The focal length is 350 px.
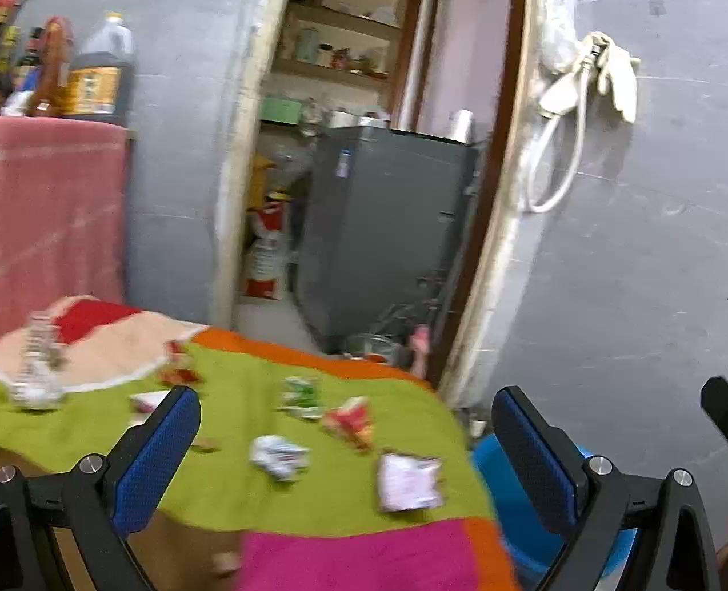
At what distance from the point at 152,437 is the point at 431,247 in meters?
1.28

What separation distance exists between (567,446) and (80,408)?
31.5cm

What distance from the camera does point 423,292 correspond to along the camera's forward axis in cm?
130.7

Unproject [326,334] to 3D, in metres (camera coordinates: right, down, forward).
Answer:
(-0.140, 0.146, 1.289)

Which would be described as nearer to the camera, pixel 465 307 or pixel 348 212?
pixel 465 307

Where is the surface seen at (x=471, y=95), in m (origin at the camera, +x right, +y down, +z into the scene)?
(0.477, -0.862, 1.292)

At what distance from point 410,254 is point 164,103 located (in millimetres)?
957

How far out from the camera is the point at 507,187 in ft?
2.92

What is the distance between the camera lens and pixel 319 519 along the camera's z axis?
0.22m

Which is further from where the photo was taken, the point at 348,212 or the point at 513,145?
the point at 348,212

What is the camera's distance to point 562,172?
0.82m

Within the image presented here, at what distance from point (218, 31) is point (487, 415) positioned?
1290 mm

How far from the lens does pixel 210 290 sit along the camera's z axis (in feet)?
2.40

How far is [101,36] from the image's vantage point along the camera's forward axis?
0.38 m

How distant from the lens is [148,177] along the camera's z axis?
1.928 feet

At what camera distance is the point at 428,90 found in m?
1.65

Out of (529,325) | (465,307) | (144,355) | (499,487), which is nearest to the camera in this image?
(144,355)

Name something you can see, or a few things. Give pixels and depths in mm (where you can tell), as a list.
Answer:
- white packet (407, 481): 246 mm
- crushed clear bottle (35, 373)
- white hose (581, 111): 662 mm
- grey appliance (381, 230): 1203 mm
